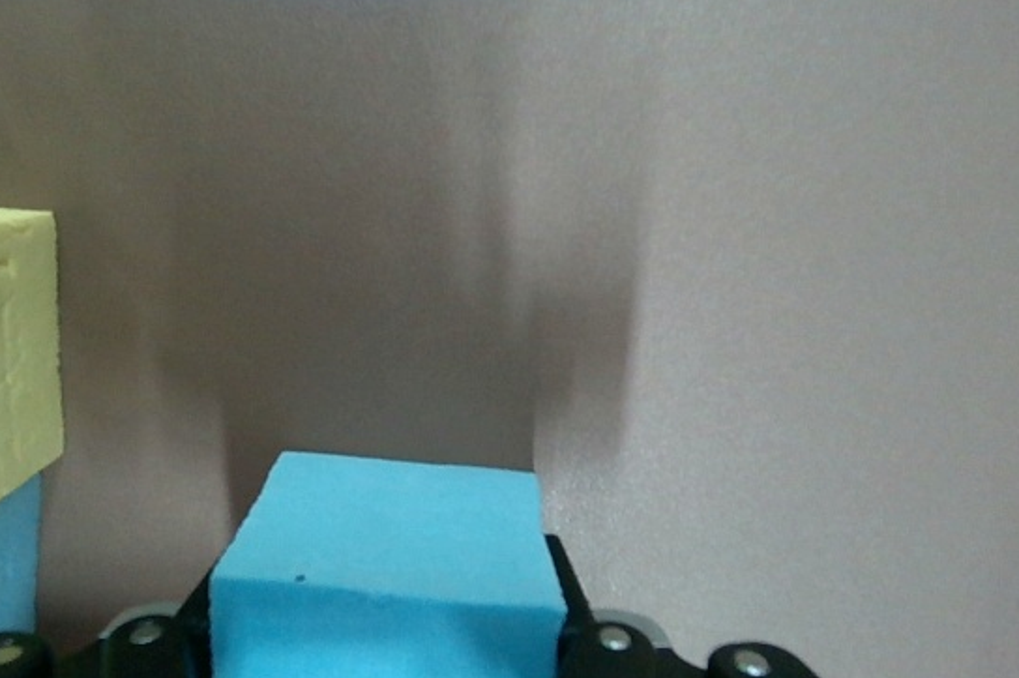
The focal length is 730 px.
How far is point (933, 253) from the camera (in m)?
0.156
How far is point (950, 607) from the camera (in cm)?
17.4
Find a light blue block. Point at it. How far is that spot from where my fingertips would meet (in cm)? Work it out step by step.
Where the fingertips would meet: pixel (398, 591), depth: about 16.4 cm
Light blue block: pixel (386, 598), depth: about 11.5 cm
Forward = object depth - fingertip depth = 11.5 - 16.4 = -4.9 cm
Right of the fingertips: about 0.1 cm
Down from the fingertips: about -1.7 cm
Distance = sqrt(forward^2 + right^2 + down^2) = sqrt((-4.9)^2 + 0.1^2 + (-1.7)^2) = 5.2 cm
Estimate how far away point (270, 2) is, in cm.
15.0
